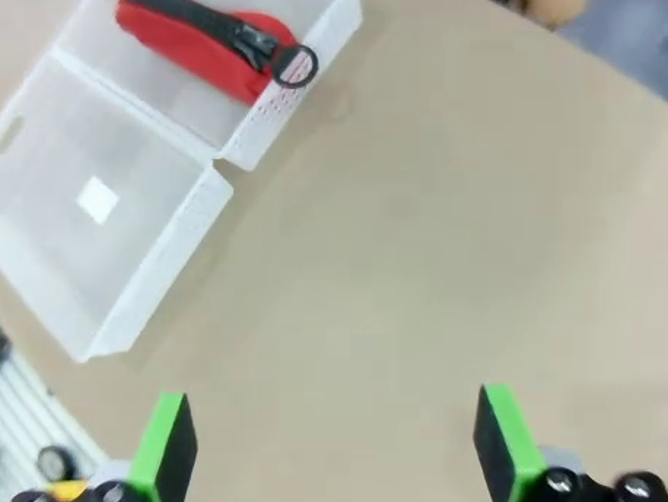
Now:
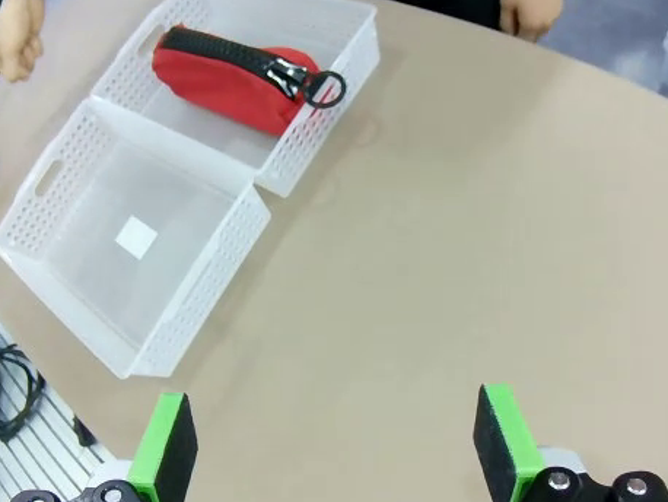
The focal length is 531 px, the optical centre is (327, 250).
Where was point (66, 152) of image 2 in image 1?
[28, 107]
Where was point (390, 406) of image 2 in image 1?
[342, 402]
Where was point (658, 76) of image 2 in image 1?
[662, 29]
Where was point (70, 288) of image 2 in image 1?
[34, 248]
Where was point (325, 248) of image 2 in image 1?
[288, 232]
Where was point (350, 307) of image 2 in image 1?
[309, 297]
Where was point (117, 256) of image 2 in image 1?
[78, 218]
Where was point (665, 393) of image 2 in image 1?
[617, 420]
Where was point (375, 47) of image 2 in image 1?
[357, 10]
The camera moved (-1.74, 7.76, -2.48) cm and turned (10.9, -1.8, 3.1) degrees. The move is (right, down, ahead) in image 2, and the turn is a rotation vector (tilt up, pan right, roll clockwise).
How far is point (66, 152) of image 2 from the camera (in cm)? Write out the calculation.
In image 1: (28, 107)
Lens distortion: too large to triangulate
Estimated depth ≈ 58.6 cm
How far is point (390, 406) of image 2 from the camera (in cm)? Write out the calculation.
In image 1: (342, 402)
Lens distortion: small
Without the rotation = (342, 402) rotated by (-10.9, 1.8, -3.1) degrees = (372, 518)
Disparity in y = 518 − 406 = 112 px
Pixels from centre = 518 − 250 = 268 px
Depth = (focal length × move down − pixels from centre × move ahead) ÷ disparity = (531 × 7.76 − 268 × (-2.48)) ÷ 112 = (4120.56 − (-664.64)) ÷ 112 = 4785.2 ÷ 112 = 42.7 cm
